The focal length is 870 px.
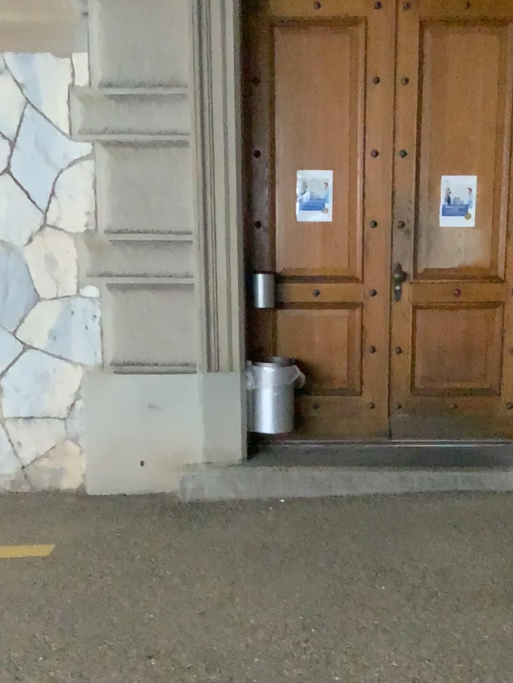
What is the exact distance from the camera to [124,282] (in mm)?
5060

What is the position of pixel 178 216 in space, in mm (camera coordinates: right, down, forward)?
(-432, -690, 4917)

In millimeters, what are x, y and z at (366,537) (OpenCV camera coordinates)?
(549, 972, 4264)

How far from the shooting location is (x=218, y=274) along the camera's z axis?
4931 mm

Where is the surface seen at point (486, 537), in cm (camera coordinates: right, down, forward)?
(113, 96, 418)

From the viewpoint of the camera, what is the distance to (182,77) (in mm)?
4926

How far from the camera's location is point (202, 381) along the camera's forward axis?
4996 millimetres

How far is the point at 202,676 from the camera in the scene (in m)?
3.03

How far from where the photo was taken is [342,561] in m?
3.99

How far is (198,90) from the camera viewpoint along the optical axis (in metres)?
4.81

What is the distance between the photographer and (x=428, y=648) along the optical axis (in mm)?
3141

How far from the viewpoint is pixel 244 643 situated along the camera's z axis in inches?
128

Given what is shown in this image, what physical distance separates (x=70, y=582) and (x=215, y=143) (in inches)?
95.4
